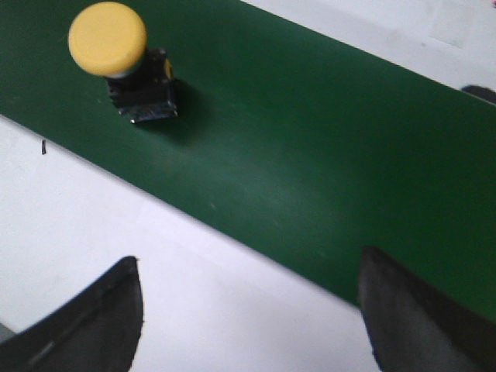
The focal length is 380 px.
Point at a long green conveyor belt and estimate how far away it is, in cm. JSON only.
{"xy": [308, 147], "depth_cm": 24.6}
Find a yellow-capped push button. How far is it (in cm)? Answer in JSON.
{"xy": [107, 34], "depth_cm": 19.5}
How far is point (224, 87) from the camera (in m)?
0.259
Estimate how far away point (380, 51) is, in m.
0.328
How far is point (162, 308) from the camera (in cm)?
29.6
